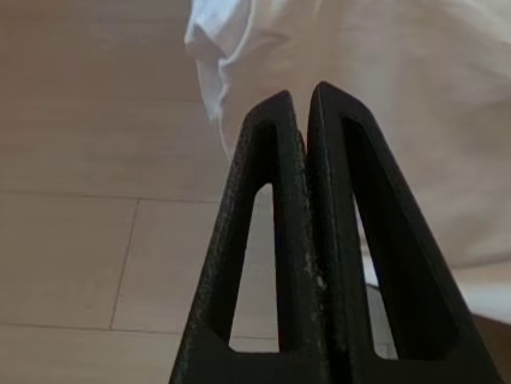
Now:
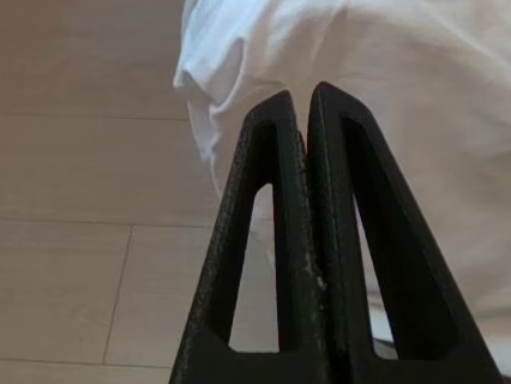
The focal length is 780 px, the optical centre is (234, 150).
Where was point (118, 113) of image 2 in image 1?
[125, 93]
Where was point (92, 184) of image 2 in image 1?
[100, 160]
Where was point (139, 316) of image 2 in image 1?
[146, 284]
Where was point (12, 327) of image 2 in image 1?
[23, 294]
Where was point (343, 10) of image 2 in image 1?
out of view
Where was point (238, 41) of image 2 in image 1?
out of view
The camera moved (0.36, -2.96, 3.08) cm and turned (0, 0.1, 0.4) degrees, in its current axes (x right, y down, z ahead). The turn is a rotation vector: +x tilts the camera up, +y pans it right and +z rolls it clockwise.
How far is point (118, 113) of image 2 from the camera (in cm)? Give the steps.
Match in image 1: (125, 93)
Lens distortion: small
Without the rotation = (125, 93) rotated by (0, -0.1, -0.4) degrees = (123, 94)
Disparity in y = 94 - 113 = -19 px
Pixels from centre = 94 - 150 = -56 px
Depth = (focal length × move down - pixels from centre × move ahead) / disparity = (780 × (-2.96) - (-56) × 3.08) / (-19) = (-2308.8 - (-172.48)) / (-19) = -2136.32 / (-19) = 112.4 cm
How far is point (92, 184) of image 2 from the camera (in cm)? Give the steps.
Match in image 1: (100, 160)
Lens distortion: small
Without the rotation = (100, 160) rotated by (0, -0.1, -0.4) degrees = (99, 161)
Disparity in y = 161 - 184 = -23 px
Pixels from centre = 161 - 150 = 11 px
Depth = (focal length × move down - pixels from centre × move ahead) / disparity = (780 × (-2.96) - 11 × 3.08) / (-23) = (-2308.8 - 33.88) / (-23) = -2342.68 / (-23) = 101.9 cm
